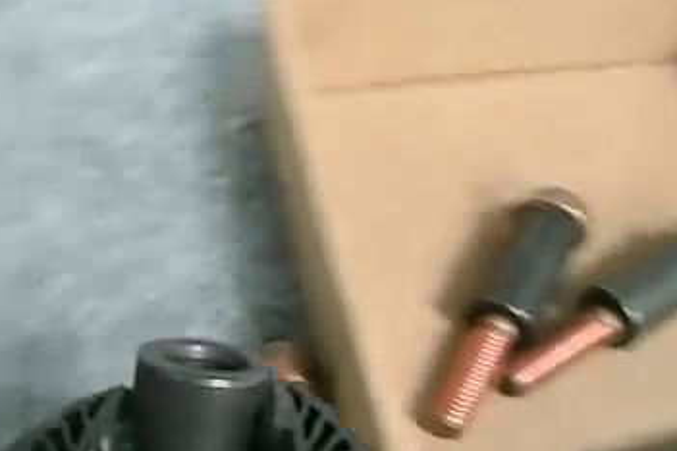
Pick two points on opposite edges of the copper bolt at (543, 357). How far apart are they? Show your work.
Physical span ~ 3.1 cm
Edge pixels: (502, 381), (616, 316)
Apparent span = sqrt((616 - 502)**2 + (381 - 316)**2) = 131 px
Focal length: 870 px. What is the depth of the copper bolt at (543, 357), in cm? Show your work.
Depth = focal length * physical span / apparent span = 870 * 3.1 / 131 = 20.6 cm
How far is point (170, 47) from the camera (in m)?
0.268
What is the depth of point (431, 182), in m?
0.238
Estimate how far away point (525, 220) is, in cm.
21.8
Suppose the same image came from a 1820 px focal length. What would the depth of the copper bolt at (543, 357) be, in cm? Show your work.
Depth = focal length * physical span / apparent span = 1820 * 3.1 / 131 = 43.1 cm
